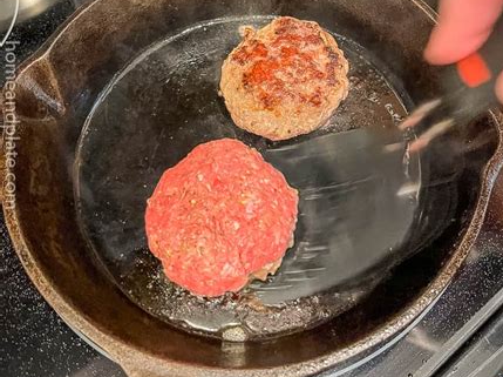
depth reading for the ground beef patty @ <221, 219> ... 23.3 inches
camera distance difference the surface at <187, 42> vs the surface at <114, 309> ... 5.0 inches
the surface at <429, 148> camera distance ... 26.0 inches
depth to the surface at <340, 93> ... 26.3 inches
